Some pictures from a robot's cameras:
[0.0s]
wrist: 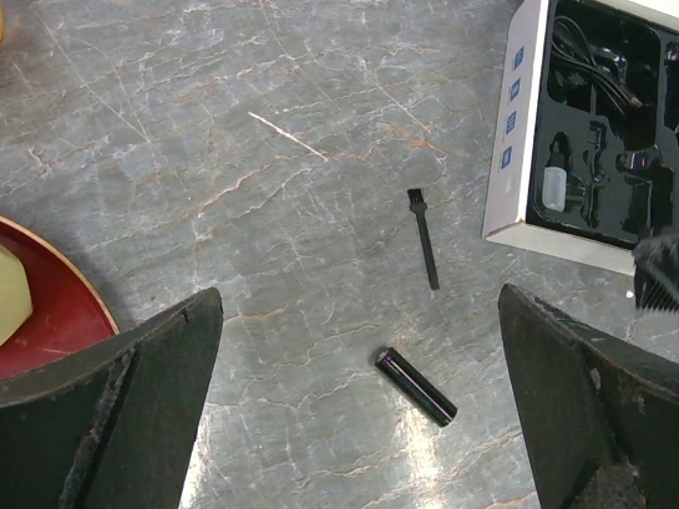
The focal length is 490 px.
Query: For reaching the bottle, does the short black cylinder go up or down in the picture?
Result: Up.
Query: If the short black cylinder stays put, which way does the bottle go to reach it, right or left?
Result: Left.
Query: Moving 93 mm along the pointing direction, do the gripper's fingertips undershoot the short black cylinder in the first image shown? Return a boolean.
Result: False
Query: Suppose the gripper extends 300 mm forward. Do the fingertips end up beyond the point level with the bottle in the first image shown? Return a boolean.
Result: True
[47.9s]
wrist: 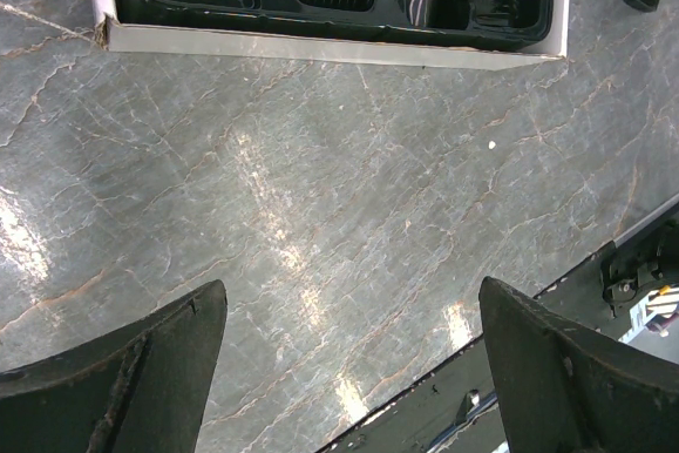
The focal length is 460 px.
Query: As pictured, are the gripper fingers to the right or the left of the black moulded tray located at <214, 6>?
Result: Right.
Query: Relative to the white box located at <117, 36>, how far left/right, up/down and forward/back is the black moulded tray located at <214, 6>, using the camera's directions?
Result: Right by 43 mm, up by 11 mm, back by 3 mm.
